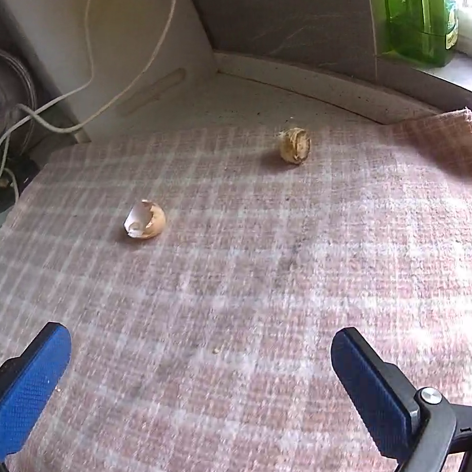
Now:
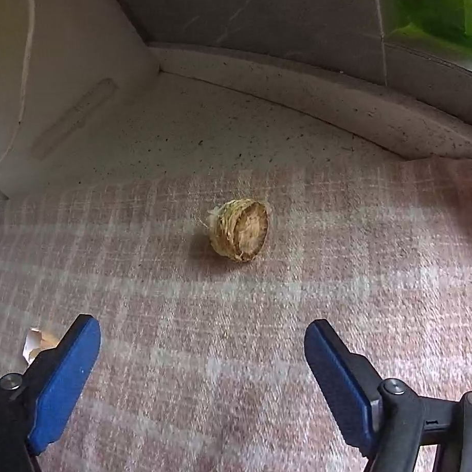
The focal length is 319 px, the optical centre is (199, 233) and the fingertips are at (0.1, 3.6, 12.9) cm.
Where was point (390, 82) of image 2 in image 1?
[379, 81]
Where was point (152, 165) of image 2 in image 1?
[224, 123]
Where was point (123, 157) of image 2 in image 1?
[196, 119]
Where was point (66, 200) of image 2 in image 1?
[154, 139]
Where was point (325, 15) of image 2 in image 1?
[345, 41]
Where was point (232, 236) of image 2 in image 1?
[294, 142]
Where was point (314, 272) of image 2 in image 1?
[338, 169]
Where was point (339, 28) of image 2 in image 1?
[352, 49]
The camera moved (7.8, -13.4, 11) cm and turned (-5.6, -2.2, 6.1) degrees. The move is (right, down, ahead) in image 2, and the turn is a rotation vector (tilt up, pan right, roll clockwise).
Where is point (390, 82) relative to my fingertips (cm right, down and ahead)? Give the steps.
Same point in image 1: (379, 81)
Lens distortion: too large to triangulate
Depth ≈ 17.1 cm
Right of the camera ≈ 13.0 cm
Down from the camera ≈ -10.3 cm
From the fingertips = (right, down, depth) − fingertips = (13.0, -10.3, 17.1) − (0.1, 3.6, 12.9) = (12.9, -13.9, 4.2) cm
Between the fingers? no
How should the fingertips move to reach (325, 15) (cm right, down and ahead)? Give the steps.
Same point in image 1: (345, 41)
Lens distortion: too large to triangulate
Depth ≈ 16.9 cm
Right of the camera ≈ 8.7 cm
Down from the camera ≈ -15.0 cm
From the fingertips = (right, down, depth) − fingertips = (8.7, -15.0, 16.9) − (0.1, 3.6, 12.9) = (8.6, -18.6, 4.0) cm
Between the fingers? no
